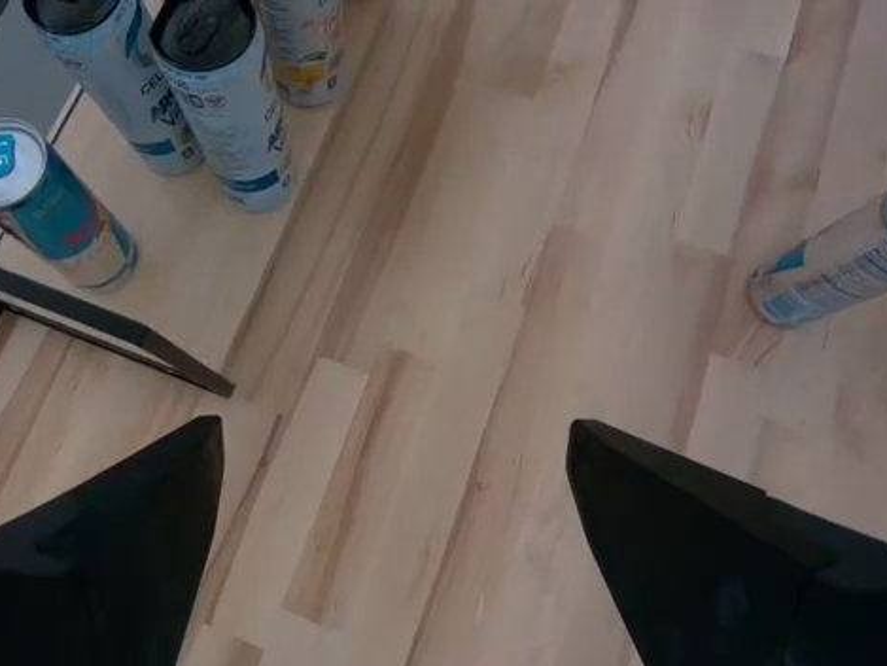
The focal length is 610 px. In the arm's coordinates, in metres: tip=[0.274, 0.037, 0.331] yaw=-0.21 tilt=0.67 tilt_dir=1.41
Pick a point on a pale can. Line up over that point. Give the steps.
Pale can: pixel (316, 36)
Where the gripper would land: (391, 527)
Error right in the picture ≈ -0.046 m
Error up in the picture ≈ 0.302 m
Picture right, in the arm's axes = (cos(yaw), sin(yaw)) = (cos(-0.21), sin(-0.21)) = (0.978, -0.208)
Picture up, in the arm's axes = (-sin(yaw), cos(yaw)) = (0.208, 0.978)
Move = error right * picture right + error up * picture up = -0.046 * (0.978, -0.208) + 0.302 * (0.208, 0.978) = (0.018, 0.305) m
New position = tip + move = (0.274, 0.037) + (0.018, 0.305) = (0.292, 0.342) m
Length of the move = sqrt(0.018^2 + 0.305^2) = 0.306 m
Lined up already (within 0.02 m)? 0.306 >= 0.02, so no
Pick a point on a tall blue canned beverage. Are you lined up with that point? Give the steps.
Tall blue canned beverage: pixel (207, 35)
Where the gripper would land: (391, 527)
Error right in the picture ≈ -0.090 m
Error up in the picture ≈ 0.224 m
Picture right, in the arm's axes = (cos(yaw), sin(yaw)) = (cos(-0.21), sin(-0.21)) = (0.978, -0.208)
Picture up, in the arm's axes = (-sin(yaw), cos(yaw)) = (0.208, 0.978)
Move = error right * picture right + error up * picture up = -0.090 * (0.978, -0.208) + 0.224 * (0.208, 0.978) = (-0.041, 0.238) m
New position = tip + move = (0.274, 0.037) + (-0.041, 0.238) = (0.233, 0.275) m
Length of the move = sqrt((-0.041)^2 + 0.238^2) = 0.242 m
Lined up (within 0.02 m)? 0.242 >= 0.02, so no
